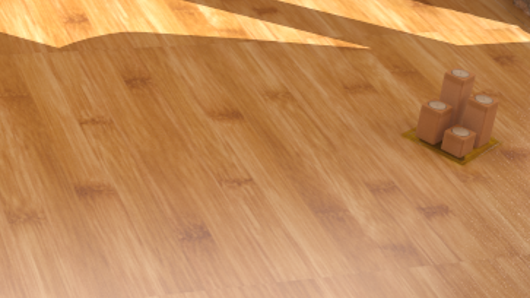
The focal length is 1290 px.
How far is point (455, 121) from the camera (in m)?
2.389
